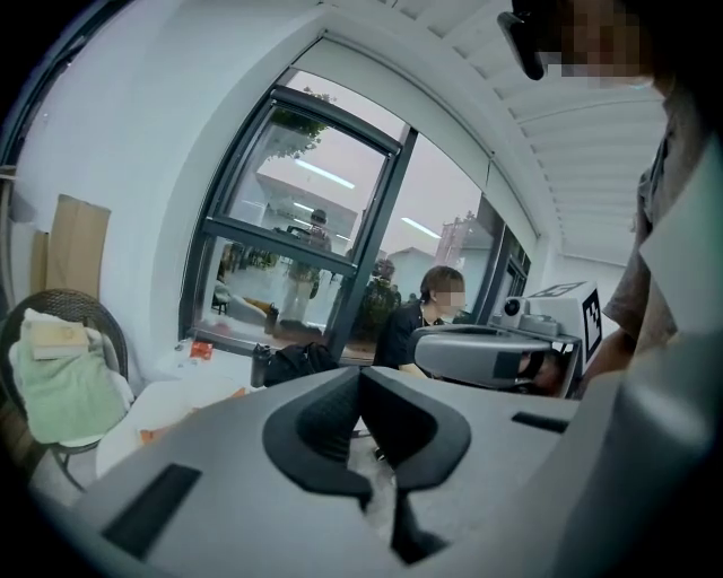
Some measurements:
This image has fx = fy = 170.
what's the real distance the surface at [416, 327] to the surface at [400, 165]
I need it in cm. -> Approximately 101.0 cm.
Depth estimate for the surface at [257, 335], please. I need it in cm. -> Approximately 101.3 cm.
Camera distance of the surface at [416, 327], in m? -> That's 0.899 m.
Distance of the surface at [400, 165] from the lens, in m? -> It's 0.947 m away.
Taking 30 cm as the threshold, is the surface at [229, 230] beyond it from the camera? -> Yes.
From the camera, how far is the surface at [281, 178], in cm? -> I'd say 79.8 cm.
